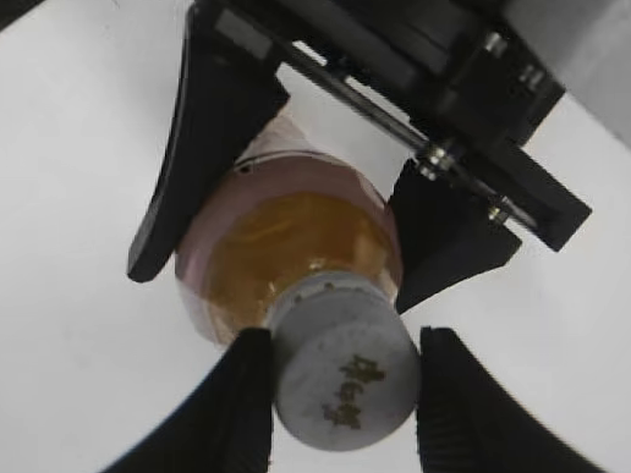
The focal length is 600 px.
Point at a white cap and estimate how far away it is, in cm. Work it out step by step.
Location: (346, 356)
Edge pixels: (339, 273), (352, 448)
Size in pixels = sqrt((352 - 339)^2 + (448 - 273)^2) = 175 px
True size ≈ 3.6 cm
Depth = focal length * true size / size in pixels = 600 * 3.6 / 175 = 12.3 cm
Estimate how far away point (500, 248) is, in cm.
18.2
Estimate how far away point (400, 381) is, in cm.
11.7
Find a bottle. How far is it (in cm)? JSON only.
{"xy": [290, 249], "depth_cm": 14.3}
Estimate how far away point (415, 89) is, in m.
0.137
